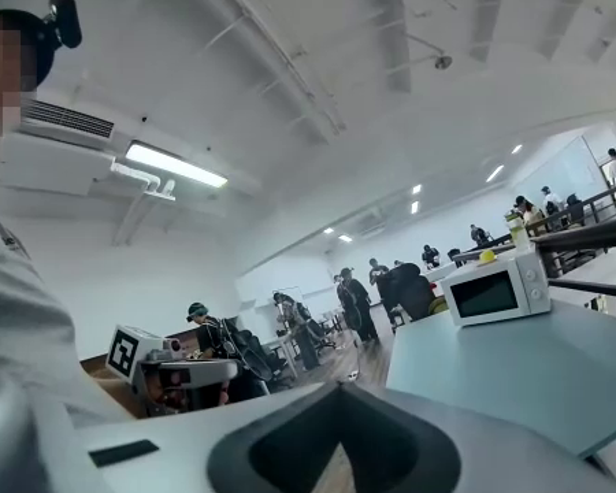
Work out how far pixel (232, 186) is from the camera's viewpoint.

125.2 in

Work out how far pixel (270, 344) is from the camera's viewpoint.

130.2 in

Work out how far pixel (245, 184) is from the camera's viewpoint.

128.4 in

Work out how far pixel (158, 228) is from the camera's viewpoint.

120.8 in

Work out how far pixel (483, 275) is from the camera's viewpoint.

25.3 in

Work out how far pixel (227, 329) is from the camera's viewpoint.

81.4 in

